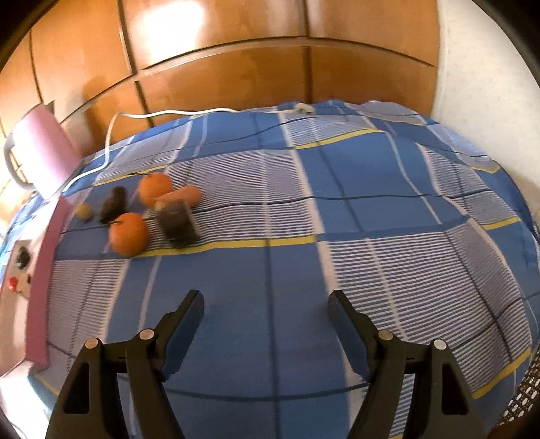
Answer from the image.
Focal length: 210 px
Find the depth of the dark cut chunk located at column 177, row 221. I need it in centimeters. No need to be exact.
15

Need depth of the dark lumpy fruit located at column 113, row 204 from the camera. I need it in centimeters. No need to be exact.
18

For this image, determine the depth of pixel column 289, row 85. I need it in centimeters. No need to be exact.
38

